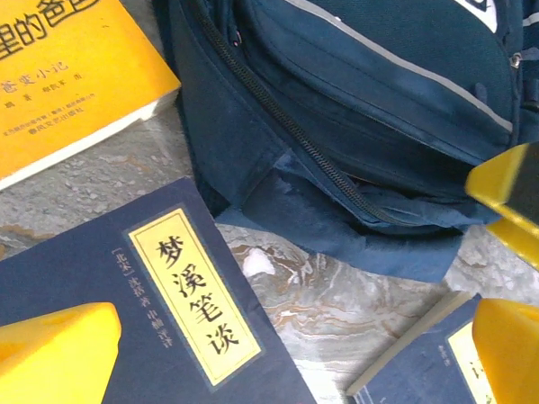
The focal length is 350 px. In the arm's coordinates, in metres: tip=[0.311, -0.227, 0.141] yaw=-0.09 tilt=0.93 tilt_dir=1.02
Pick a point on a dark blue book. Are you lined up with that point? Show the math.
Dark blue book: pixel (167, 296)
Going straight down, the gripper lands at: (183, 316)
Gap right in the picture: about -0.010 m
Gap up in the picture: about 0.009 m
Picture right, in the arm's axes = (cos(yaw), sin(yaw)) = (cos(-0.09), sin(-0.09)) = (0.996, -0.090)
Picture up, in the arm's axes = (-sin(yaw), cos(yaw)) = (0.090, 0.996)
Move = gap right * picture right + gap up * picture up = -0.010 * (0.996, -0.090) + 0.009 * (0.090, 0.996) = (-0.009, 0.010) m
New position = tip + move = (0.311, -0.227) + (-0.009, 0.010) = (0.302, -0.217) m
Length of the move = sqrt((-0.009)^2 + 0.010^2) = 0.013 m
Lined up (within 0.02 m)? 0.013 < 0.02, so yes
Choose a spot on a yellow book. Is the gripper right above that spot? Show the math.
Yellow book: pixel (59, 71)
Going straight down, the gripper lands at: (183, 316)
Gap right in the picture: about -0.078 m
Gap up in the picture: about 0.120 m
Picture right, in the arm's axes = (cos(yaw), sin(yaw)) = (cos(-0.09), sin(-0.09)) = (0.996, -0.090)
Picture up, in the arm's axes = (-sin(yaw), cos(yaw)) = (0.090, 0.996)
Move = gap right * picture right + gap up * picture up = -0.078 * (0.996, -0.090) + 0.120 * (0.090, 0.996) = (-0.067, 0.127) m
New position = tip + move = (0.311, -0.227) + (-0.067, 0.127) = (0.244, -0.100) m
Length of the move = sqrt((-0.067)^2 + 0.127^2) = 0.144 m
Lined up (within 0.02 m)? 0.144 >= 0.02, so no
